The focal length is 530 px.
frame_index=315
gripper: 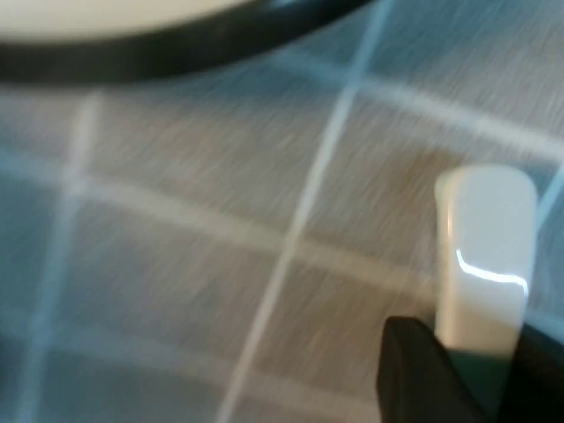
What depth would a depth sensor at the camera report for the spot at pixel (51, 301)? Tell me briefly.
The spot at pixel (51, 301) is at a depth of 12.5cm.

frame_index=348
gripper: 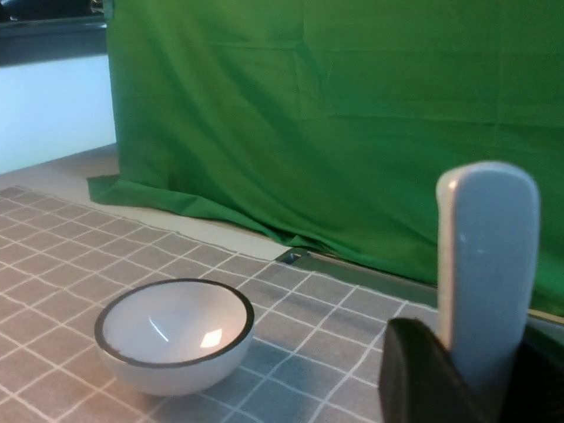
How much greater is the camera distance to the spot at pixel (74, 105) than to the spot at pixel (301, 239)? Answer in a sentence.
The front-to-back separation from the spot at pixel (301, 239) back to the spot at pixel (74, 105) is 61.6cm.

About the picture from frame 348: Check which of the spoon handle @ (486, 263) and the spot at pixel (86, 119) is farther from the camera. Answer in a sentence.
In terms of distance to the camera, between the spoon handle @ (486, 263) and the spot at pixel (86, 119) the larger belongs to the spot at pixel (86, 119).

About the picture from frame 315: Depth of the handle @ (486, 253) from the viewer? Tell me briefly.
The camera sees the handle @ (486, 253) at a depth of 10.4cm.

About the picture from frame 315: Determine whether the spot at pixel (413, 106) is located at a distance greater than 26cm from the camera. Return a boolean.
false

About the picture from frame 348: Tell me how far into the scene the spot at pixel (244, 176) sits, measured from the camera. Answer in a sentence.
Seen from the camera, the spot at pixel (244, 176) lies at a depth of 63.9cm.

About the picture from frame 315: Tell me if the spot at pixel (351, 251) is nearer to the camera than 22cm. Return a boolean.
true

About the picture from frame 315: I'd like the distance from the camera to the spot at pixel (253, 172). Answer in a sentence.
Seen from the camera, the spot at pixel (253, 172) lies at a depth of 11.5cm.

